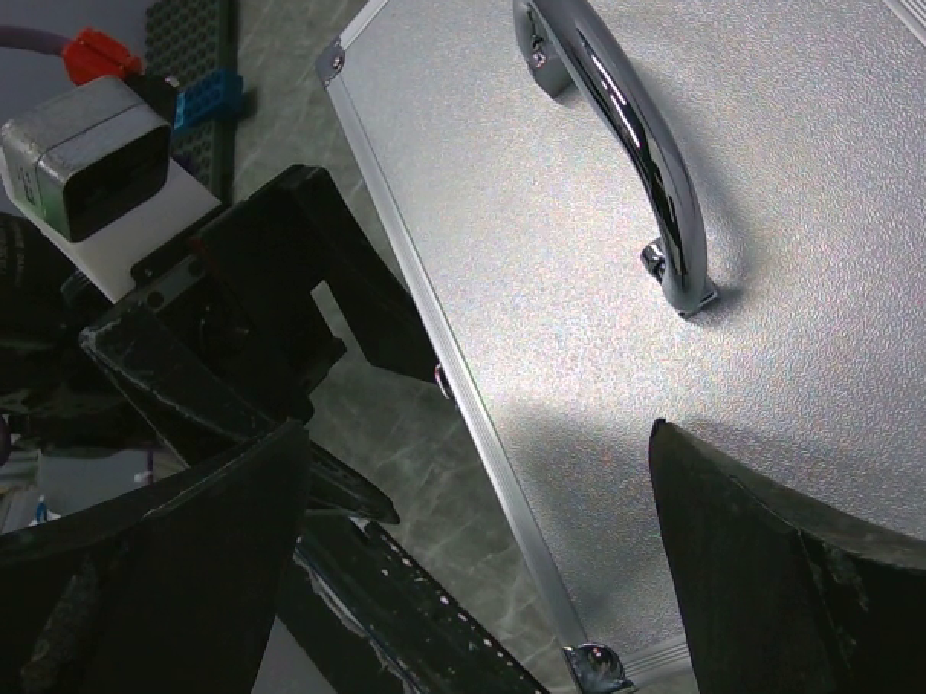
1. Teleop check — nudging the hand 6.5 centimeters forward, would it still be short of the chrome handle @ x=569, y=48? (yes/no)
no
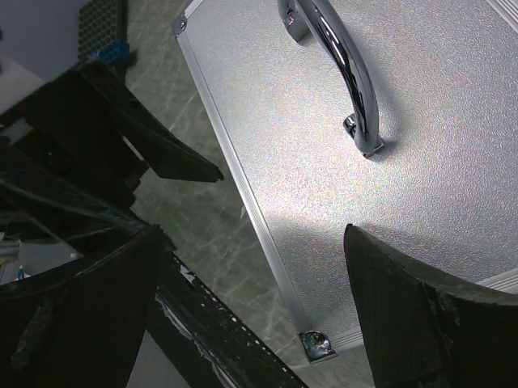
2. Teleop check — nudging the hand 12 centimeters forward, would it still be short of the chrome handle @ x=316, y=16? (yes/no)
no
